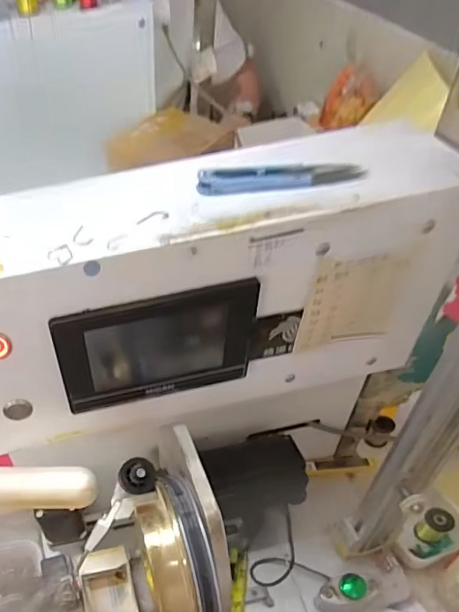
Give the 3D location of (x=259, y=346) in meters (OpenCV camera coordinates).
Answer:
(0.019, 0.034, 0.374)

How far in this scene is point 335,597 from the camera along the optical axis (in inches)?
16.23

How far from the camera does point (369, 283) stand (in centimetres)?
37.6

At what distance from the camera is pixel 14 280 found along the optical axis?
27.2cm

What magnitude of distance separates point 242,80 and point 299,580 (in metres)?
1.042

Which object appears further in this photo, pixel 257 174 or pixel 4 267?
pixel 257 174

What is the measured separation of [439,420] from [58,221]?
281 mm

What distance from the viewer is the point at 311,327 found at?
1.236ft

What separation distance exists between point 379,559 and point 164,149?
1.824 feet

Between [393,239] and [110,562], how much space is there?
13.19 inches

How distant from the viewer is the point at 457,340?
0.337 metres

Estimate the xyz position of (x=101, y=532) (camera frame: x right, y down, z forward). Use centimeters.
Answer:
(-8.9, 16.2, 31.9)

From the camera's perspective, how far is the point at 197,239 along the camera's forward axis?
308mm

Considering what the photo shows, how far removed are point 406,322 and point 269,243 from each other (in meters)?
0.142

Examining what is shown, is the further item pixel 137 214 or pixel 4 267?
pixel 137 214

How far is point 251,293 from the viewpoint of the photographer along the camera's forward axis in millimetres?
340

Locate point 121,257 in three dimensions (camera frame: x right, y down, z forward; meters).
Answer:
(-0.063, -0.023, 0.295)

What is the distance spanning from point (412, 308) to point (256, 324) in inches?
4.64

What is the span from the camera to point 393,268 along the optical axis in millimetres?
376

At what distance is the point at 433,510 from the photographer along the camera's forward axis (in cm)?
49.9
